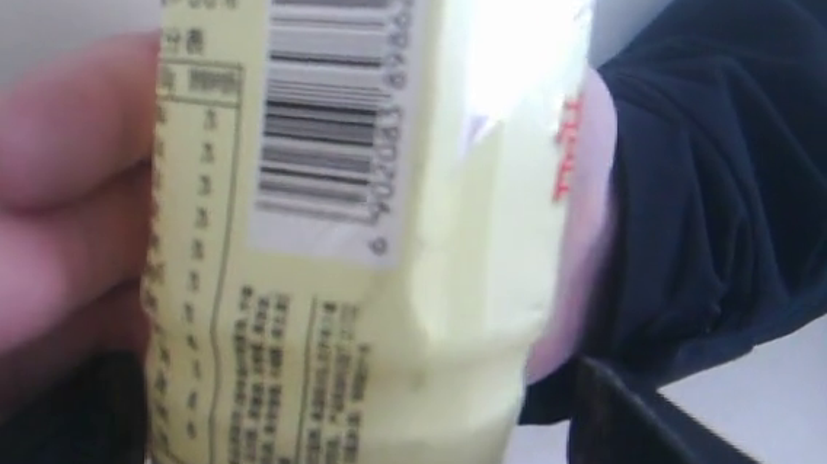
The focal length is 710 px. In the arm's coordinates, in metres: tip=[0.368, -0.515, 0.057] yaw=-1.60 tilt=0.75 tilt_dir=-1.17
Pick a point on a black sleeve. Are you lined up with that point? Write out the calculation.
Black sleeve: at (718, 272)
Spot straight below the gripper: (178, 333)
Gap right in the image ≈ 0.108 m
Gap up in the image ≈ 0.013 m
Image right, in the arm's axes = (cos(yaw), sin(yaw)) = (cos(-1.60), sin(-1.60)) = (-0.029, -1.000)
Image up, in the arm's axes = (-sin(yaw), cos(yaw)) = (1.000, -0.029)
Move = gap right × image right + gap up × image up = 0.108 × (-0.029, -1.000) + 0.013 × (1.000, -0.029) = (0.010, -0.108) m
Goal = tip + move = (0.368, -0.515) + (0.010, -0.108) = (0.378, -0.623) m
Length of the move = √(0.010² + (-0.108)²) = 0.108 m
Lined up (within 0.02 m)? 0.108 ≥ 0.02, so no
